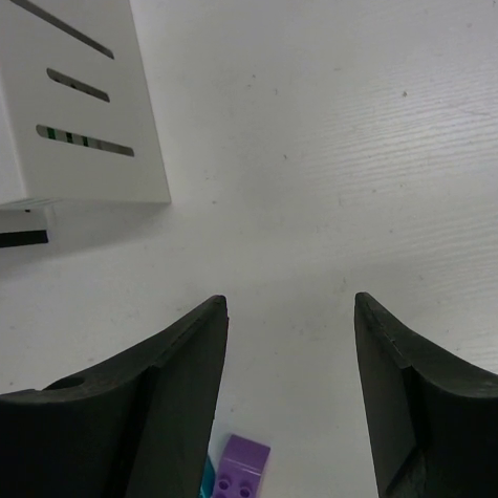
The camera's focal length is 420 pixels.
The distance from the fingertips to the purple brick seen at (245, 456) is 8.0 inches.
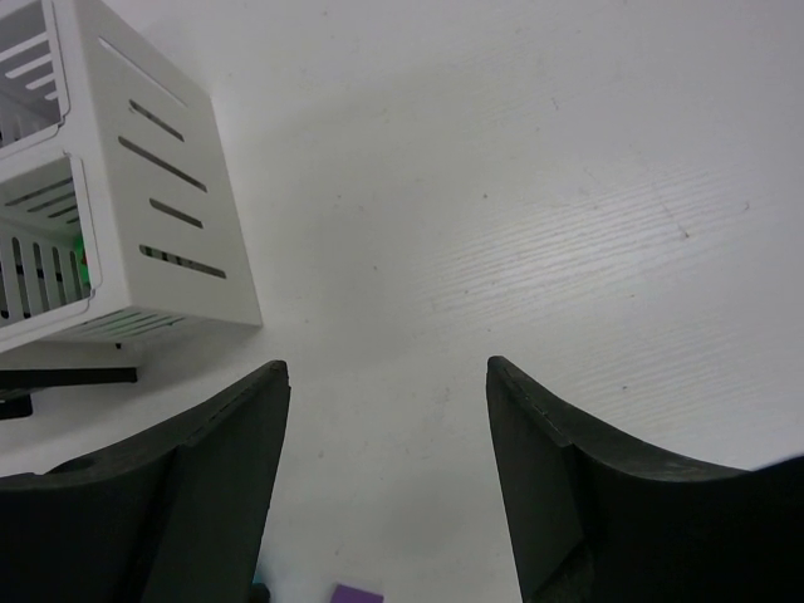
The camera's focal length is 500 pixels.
The distance from the fingertips to the white bin seen at (116, 187) is 7.3 inches.
